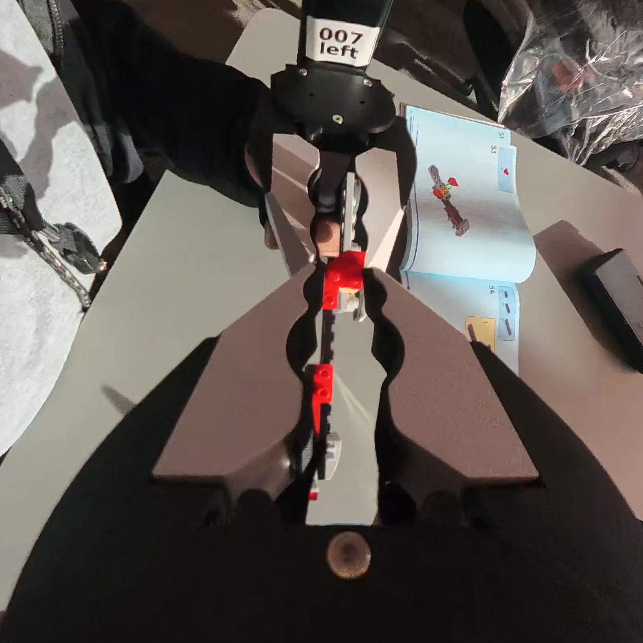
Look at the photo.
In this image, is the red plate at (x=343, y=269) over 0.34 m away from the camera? no
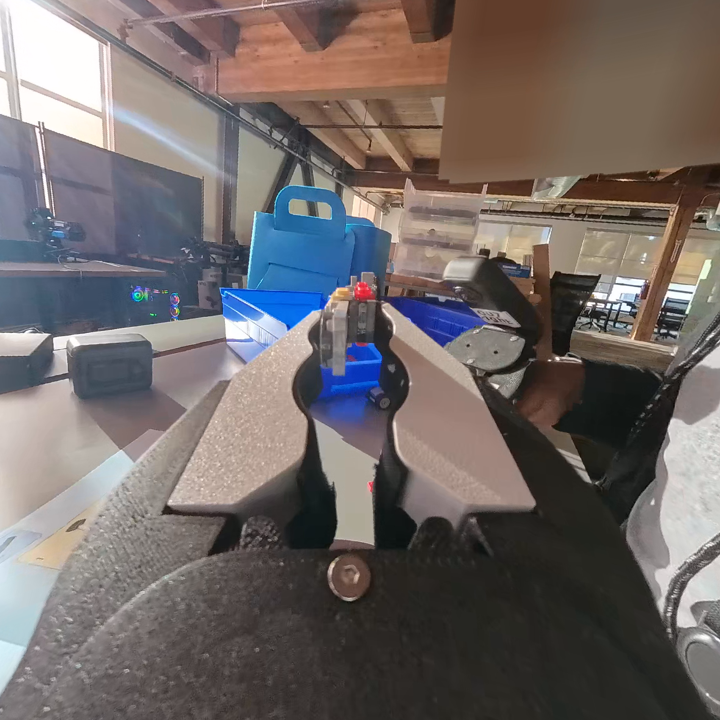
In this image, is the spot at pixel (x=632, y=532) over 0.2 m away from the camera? yes
